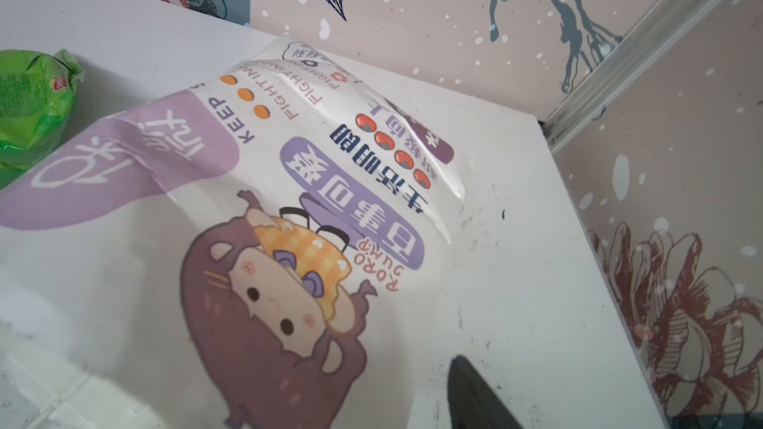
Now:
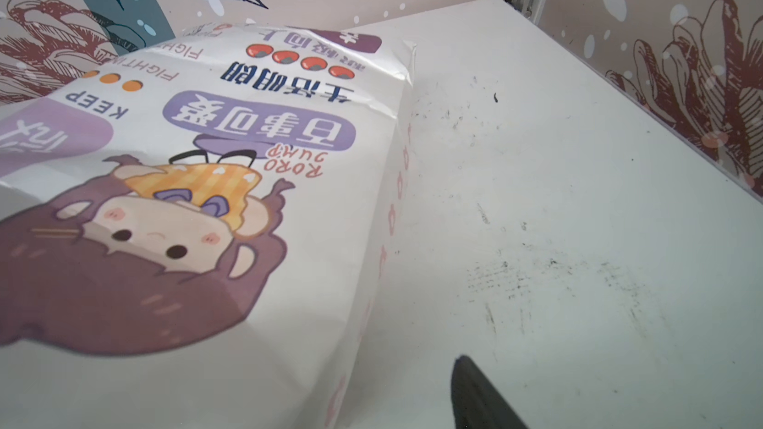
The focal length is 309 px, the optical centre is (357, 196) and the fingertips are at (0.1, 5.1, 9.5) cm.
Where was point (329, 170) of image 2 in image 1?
[403, 288]
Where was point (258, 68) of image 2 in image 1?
[360, 141]
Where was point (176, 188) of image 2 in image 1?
[286, 250]
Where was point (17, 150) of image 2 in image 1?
[164, 146]
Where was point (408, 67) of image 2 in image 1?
[465, 185]
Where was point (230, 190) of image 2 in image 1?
[325, 271]
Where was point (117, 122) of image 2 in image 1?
[243, 146]
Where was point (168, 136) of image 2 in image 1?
[280, 182]
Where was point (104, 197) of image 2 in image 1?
[241, 244]
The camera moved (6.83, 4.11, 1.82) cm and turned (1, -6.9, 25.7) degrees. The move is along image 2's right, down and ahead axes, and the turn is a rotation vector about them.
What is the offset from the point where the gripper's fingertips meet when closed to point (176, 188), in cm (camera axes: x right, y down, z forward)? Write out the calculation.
In image 1: (286, 250)
Lens distortion: small
Corrected for the turn = (286, 250) rotated by (-1, 6.9, -25.7) degrees = (354, 272)
Disparity in x = 354 - 176 = 178 px
Pixels from centre = 354 - 357 = -3 px
Depth = (focal length · move right - pixels from centre · move ahead) / disparity = (309 · 6.83 - (-3) · 1.82) / 178 = (2110.47 - (-5.46)) / 178 = 2115.93 / 178 = 11.9 cm
Right of the camera = (x - centre x) · depth / focal length = (176 - 357) · 11.9 / 309 = -7.0 cm
Down from the camera = (y - centre y) · depth / focal length = (188 - 196) · 11.9 / 309 = -0.3 cm
From the fingertips = (right, down, depth) - fingertips = (-7.0, -0.3, 11.9) - (0.1, 5.1, 9.5) = (-7.1, -5.4, 2.4) cm
Between the fingers? no
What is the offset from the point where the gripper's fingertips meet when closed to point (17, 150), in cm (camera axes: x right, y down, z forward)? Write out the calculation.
In image 1: (164, 146)
Lens distortion: small
Corrected for the turn = (164, 146) rotated by (-1, 6.9, -25.7) degrees = (210, 229)
Disparity in x = 210 - 17 = 193 px
Pixels from centre = 210 - 357 = -147 px
Depth = (focal length · move right - pixels from centre · move ahead) / disparity = (309 · 6.83 - (-147) · 1.82) / 193 = (2110.47 - (-267.54)) / 193 = 2378.01 / 193 = 12.3 cm
Right of the camera = (x - centre x) · depth / focal length = (17 - 357) · 12.3 / 309 = -13.5 cm
Down from the camera = (y - centre y) · depth / focal length = (150 - 196) · 12.3 / 309 = -1.8 cm
From the fingertips = (right, down, depth) - fingertips = (-13.5, -1.8, 12.3) - (0.1, 5.1, 9.5) = (-13.6, -6.9, 2.8) cm
Between the fingers? no
